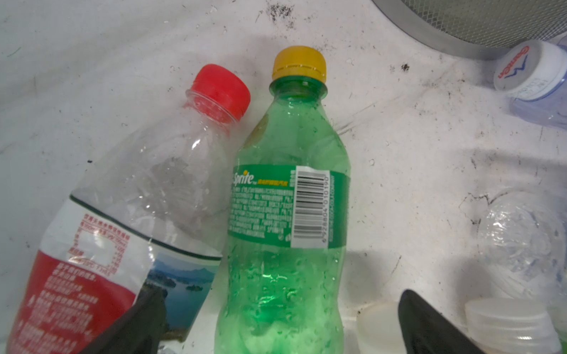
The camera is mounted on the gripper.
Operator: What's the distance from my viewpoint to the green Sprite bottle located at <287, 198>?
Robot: 10 centimeters
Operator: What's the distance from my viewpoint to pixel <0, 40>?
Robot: 15 centimeters
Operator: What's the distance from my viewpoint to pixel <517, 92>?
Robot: 15 centimeters
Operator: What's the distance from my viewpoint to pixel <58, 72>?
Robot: 15 centimeters
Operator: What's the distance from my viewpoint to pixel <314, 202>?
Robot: 10 centimeters
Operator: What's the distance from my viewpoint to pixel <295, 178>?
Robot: 10 centimeters
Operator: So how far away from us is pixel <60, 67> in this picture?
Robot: 15 centimeters
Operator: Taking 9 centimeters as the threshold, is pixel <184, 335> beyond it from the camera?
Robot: Yes
